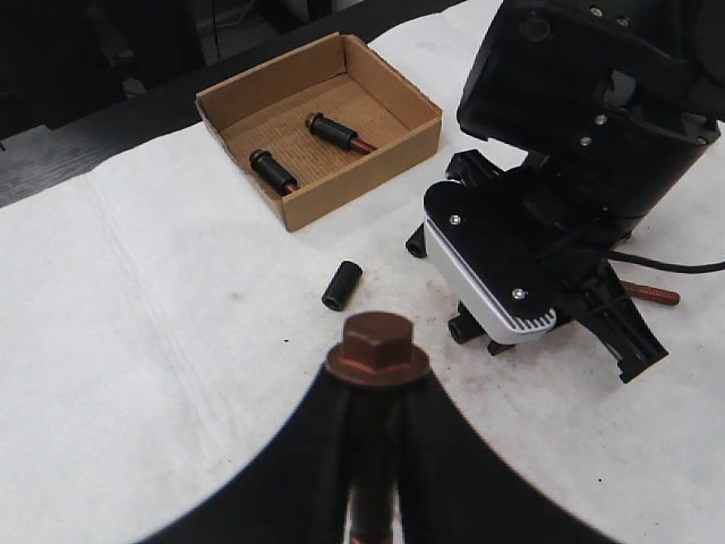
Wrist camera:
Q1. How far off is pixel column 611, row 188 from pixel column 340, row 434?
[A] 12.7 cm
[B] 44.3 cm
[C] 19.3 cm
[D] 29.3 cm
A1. C

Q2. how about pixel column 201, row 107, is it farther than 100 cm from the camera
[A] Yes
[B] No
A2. B

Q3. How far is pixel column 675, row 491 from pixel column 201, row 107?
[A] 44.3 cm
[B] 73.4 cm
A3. A

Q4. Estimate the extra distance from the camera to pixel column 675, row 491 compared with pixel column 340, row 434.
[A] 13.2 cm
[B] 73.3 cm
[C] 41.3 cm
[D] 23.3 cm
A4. D

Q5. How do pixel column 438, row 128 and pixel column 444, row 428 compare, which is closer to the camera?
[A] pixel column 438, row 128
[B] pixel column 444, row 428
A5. B

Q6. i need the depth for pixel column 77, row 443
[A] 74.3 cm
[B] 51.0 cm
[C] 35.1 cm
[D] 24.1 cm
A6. C

